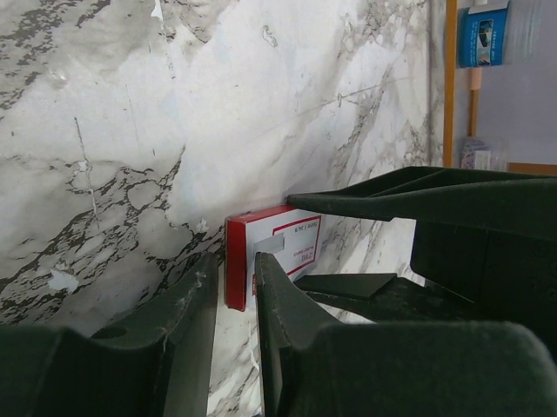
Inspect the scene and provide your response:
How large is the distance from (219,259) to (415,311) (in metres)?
0.088

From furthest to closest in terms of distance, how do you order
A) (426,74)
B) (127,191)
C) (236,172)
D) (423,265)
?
(426,74)
(423,265)
(236,172)
(127,191)

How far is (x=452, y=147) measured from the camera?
1.426 feet

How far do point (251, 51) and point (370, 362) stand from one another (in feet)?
0.485

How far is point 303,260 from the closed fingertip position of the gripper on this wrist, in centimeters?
5.9

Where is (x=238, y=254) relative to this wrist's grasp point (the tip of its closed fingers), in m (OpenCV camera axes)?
(-0.001, -0.002, 0.007)

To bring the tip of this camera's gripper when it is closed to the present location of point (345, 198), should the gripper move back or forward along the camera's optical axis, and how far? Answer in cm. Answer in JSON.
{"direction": "forward", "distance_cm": 2.9}

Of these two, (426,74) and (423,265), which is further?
(426,74)

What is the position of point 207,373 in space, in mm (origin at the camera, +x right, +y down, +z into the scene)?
(-24, 55, 123)

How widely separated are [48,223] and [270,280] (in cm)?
6.2

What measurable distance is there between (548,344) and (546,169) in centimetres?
49.6

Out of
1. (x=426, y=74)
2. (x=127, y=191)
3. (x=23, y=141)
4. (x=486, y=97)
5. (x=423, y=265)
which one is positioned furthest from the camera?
(x=486, y=97)

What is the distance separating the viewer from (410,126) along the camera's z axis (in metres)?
0.374

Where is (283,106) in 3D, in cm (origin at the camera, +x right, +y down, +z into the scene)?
(0.2, -4.9, 18.1)

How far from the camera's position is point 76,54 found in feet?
0.314

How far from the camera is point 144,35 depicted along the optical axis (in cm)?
11.2

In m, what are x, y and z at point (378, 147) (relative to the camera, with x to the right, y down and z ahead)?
(0.078, -0.049, 0.304)

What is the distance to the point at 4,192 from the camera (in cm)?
8.6

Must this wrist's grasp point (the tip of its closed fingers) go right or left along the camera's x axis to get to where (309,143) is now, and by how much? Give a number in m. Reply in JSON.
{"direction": "right", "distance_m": 0.033}

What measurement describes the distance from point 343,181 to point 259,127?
0.102 meters

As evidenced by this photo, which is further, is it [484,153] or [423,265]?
[484,153]

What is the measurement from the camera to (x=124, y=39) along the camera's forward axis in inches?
4.20

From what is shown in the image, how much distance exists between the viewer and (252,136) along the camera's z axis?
165 mm

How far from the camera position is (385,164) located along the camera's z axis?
0.327 meters

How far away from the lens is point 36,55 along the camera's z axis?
0.088 m

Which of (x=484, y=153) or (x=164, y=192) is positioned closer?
(x=164, y=192)

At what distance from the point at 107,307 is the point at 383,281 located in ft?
0.442
